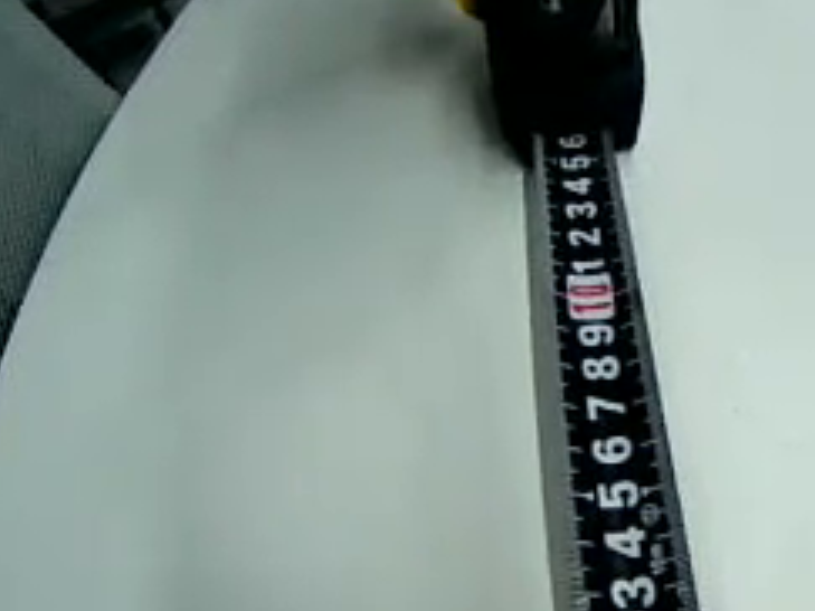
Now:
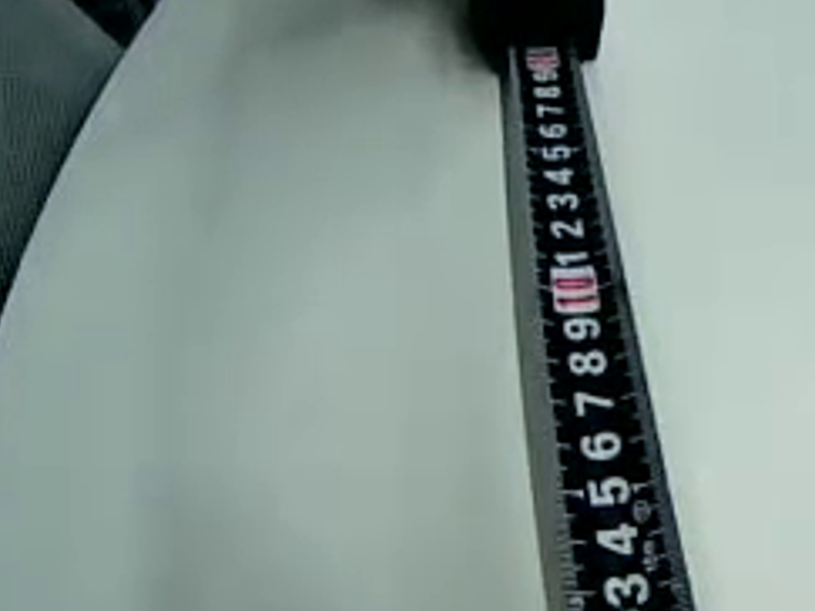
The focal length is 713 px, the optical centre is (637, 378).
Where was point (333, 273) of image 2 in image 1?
[336, 396]
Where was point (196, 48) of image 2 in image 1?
[195, 99]
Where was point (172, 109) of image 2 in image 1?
[167, 171]
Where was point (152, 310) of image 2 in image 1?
[140, 419]
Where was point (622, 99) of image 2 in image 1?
[661, 191]
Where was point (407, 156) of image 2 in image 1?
[419, 253]
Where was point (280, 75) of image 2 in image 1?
[282, 140]
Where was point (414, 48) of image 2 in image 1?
[429, 116]
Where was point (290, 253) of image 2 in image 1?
[288, 366]
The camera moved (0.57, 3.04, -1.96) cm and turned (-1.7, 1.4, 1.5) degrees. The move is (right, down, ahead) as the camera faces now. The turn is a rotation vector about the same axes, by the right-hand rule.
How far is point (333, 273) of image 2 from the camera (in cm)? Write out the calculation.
Same point in image 1: (336, 396)
Lens distortion: too large to triangulate
Depth by eye ≈ 18.2 cm
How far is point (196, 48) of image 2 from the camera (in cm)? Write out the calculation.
Same point in image 1: (195, 99)
Lens distortion: too large to triangulate
Depth by eye ≈ 25.6 cm
